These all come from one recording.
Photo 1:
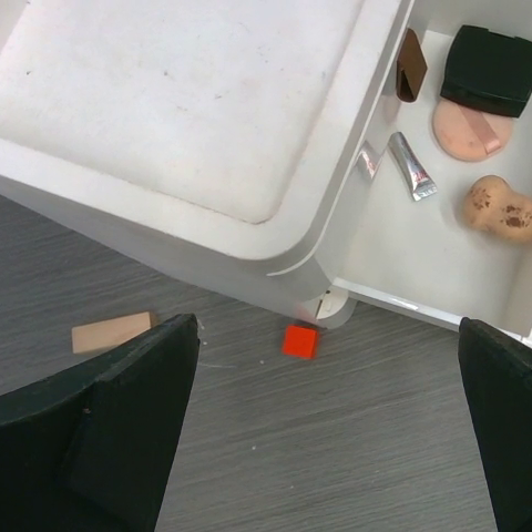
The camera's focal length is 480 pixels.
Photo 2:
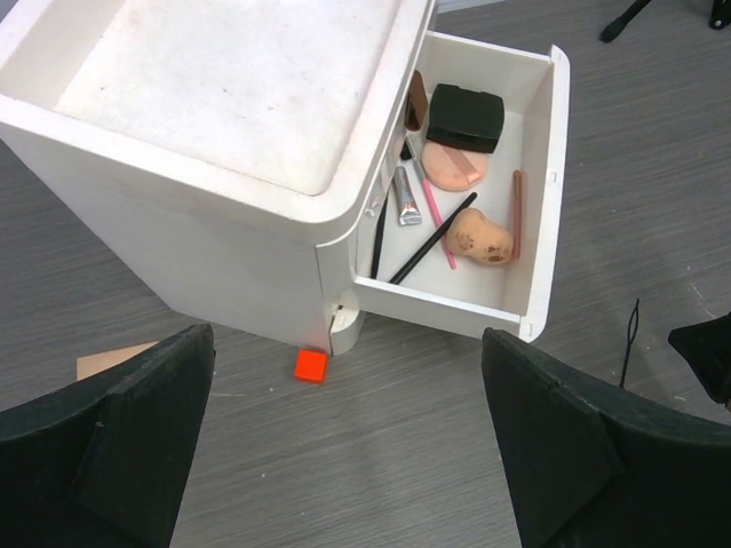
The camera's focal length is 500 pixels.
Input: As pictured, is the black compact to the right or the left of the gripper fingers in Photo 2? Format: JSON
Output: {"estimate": "right"}
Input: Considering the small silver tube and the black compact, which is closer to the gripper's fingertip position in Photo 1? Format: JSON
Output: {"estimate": "small silver tube"}
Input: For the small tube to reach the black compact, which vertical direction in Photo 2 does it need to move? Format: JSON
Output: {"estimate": "up"}
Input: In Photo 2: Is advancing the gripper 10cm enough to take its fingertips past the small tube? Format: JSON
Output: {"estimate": false}
